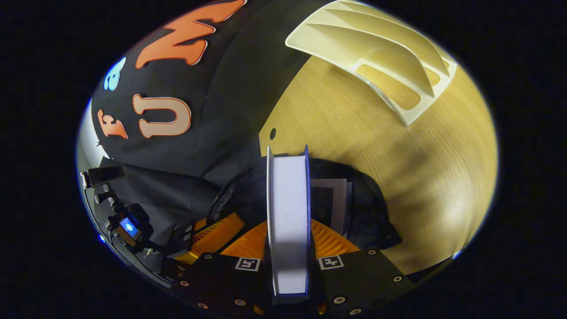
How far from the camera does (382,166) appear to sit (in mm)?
208

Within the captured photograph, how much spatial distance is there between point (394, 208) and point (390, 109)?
19.9cm

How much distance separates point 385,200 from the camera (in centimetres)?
19.6

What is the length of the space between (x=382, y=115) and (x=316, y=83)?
26.3 cm

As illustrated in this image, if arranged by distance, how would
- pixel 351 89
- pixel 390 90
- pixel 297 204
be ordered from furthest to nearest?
pixel 351 89
pixel 390 90
pixel 297 204

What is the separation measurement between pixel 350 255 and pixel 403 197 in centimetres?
18.6

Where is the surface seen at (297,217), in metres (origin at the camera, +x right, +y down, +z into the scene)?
(0.011, 0.052, 0.112)

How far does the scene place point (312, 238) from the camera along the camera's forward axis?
100 mm

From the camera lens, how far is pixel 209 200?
71.4 cm

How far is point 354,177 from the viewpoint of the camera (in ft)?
0.783

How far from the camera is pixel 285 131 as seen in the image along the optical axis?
0.520 m

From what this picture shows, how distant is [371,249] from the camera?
0.062 m

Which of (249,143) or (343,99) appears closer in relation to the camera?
(343,99)

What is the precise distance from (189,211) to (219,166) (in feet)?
1.316

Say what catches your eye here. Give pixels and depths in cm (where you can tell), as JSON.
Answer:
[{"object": "schoolbag", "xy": [367, 208]}, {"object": "book", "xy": [288, 208], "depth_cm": 11.6}]

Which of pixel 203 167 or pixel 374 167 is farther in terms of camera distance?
pixel 203 167

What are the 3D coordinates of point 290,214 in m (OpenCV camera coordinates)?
(0.005, 0.049, 0.114)

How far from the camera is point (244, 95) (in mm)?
517
